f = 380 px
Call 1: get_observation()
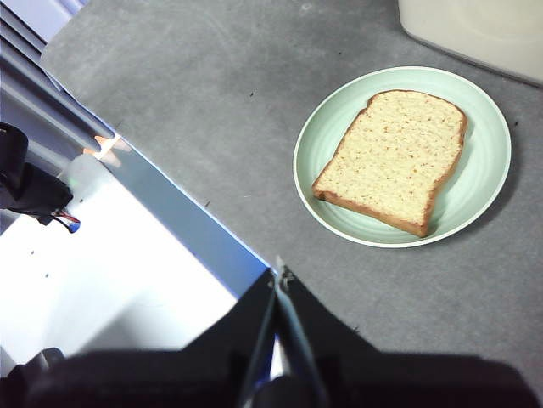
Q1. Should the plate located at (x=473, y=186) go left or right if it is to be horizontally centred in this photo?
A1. Left.

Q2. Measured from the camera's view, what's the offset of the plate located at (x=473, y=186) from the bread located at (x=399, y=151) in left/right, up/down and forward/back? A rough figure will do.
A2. Right: 6 centimeters, down: 4 centimeters and back: 2 centimeters.

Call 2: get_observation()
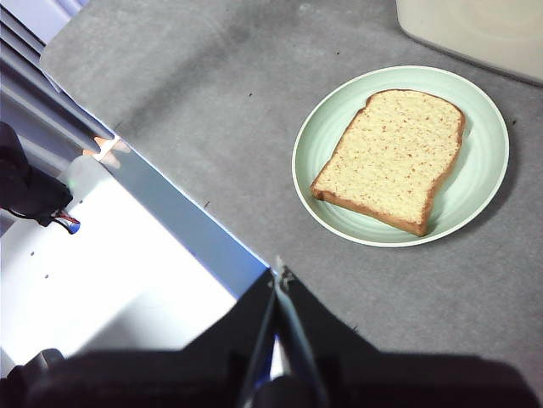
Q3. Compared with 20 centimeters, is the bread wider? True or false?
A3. False.

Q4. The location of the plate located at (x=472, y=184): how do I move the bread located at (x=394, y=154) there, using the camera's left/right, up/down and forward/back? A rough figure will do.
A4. Right: 6 centimeters, down: 3 centimeters and back: 2 centimeters.

